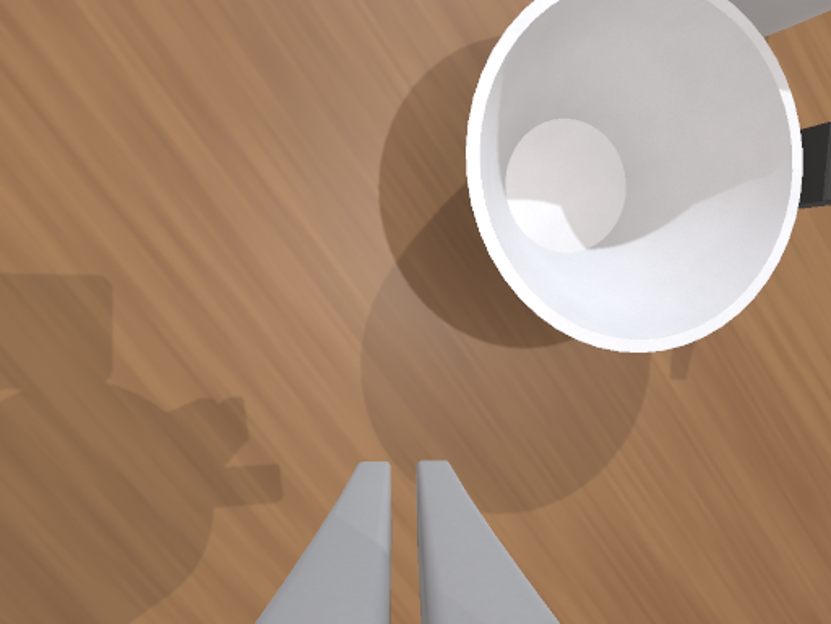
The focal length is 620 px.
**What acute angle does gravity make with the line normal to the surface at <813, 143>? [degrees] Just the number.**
90

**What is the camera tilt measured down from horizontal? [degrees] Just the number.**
75

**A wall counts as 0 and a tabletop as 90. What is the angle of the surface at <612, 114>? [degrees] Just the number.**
33

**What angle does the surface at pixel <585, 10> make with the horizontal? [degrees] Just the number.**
64

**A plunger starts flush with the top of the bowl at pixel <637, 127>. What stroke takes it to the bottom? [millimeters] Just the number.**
54

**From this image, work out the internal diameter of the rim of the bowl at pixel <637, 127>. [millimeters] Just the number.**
115

